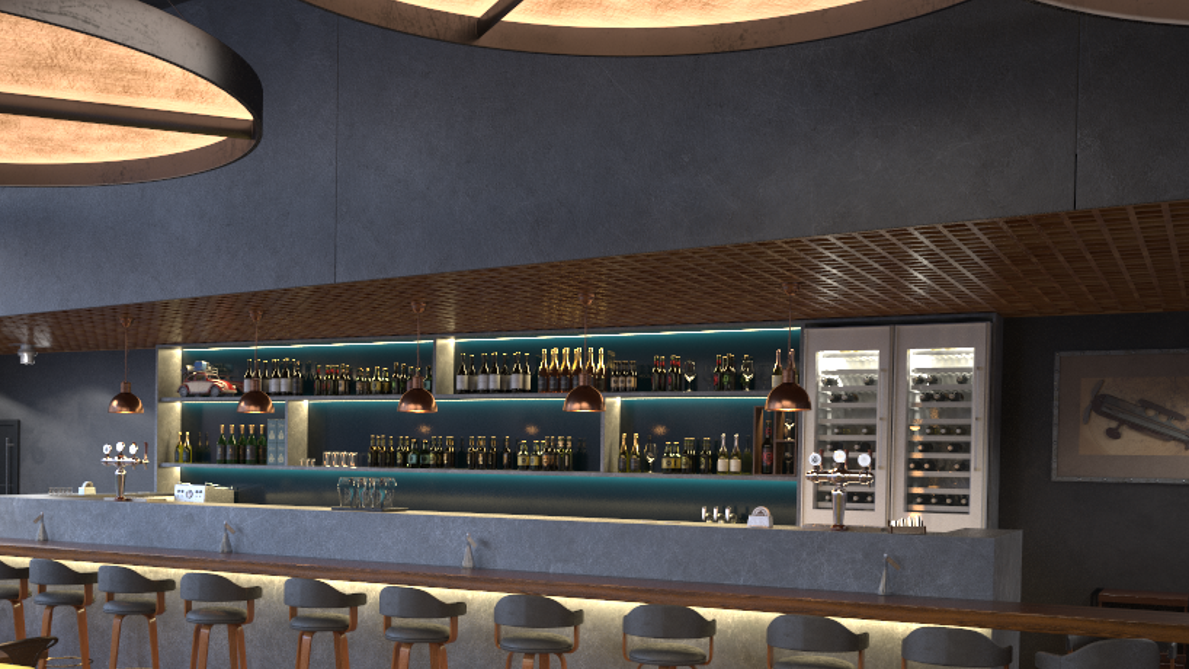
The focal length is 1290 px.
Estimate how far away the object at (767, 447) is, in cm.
883.8
